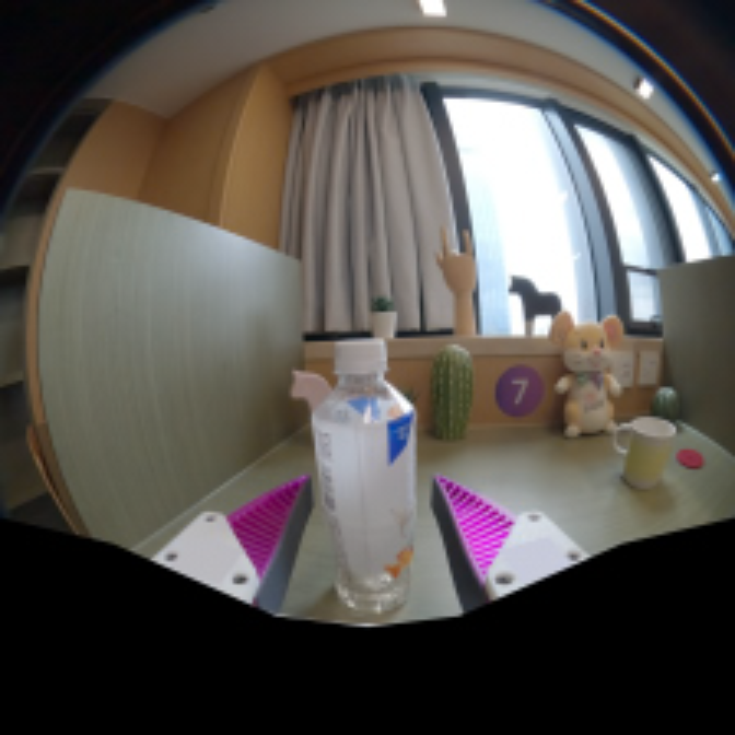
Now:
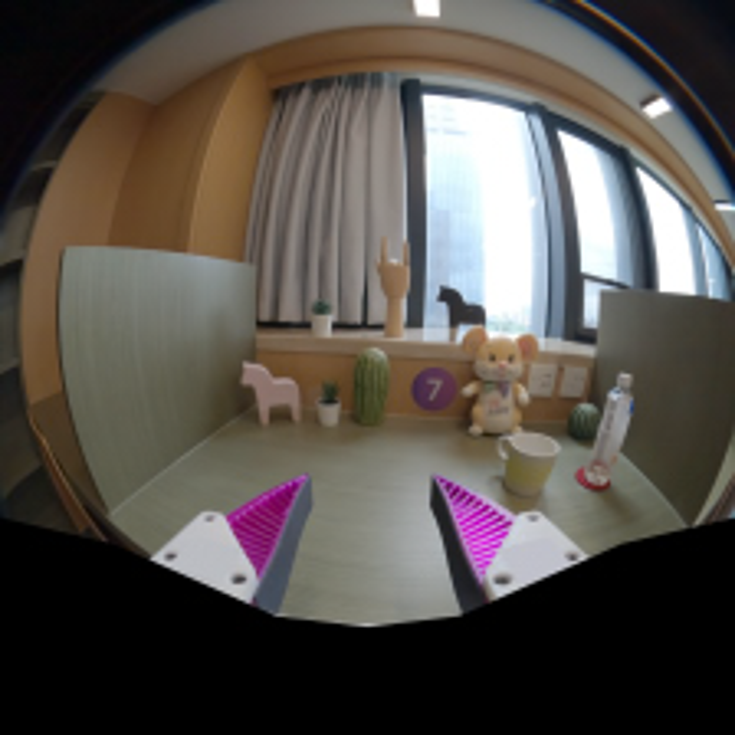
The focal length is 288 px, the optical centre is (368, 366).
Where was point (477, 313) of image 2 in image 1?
[553, 302]
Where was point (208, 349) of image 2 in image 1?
[248, 353]
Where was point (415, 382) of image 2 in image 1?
[499, 384]
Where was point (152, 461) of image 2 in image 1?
[171, 497]
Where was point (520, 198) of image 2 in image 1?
[554, 194]
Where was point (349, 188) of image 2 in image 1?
[390, 186]
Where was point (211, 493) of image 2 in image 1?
hidden
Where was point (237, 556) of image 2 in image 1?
on the gripper
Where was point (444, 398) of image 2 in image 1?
[530, 400]
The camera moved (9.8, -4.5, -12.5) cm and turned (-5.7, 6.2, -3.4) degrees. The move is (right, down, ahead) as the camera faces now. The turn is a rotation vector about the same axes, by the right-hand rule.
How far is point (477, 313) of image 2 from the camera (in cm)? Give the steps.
In image 1: (553, 302)
Lens distortion: too large to triangulate
Depth: about 72.9 cm
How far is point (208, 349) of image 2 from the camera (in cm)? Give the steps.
In image 1: (248, 353)
Lens distortion: too large to triangulate
Depth: about 56.4 cm
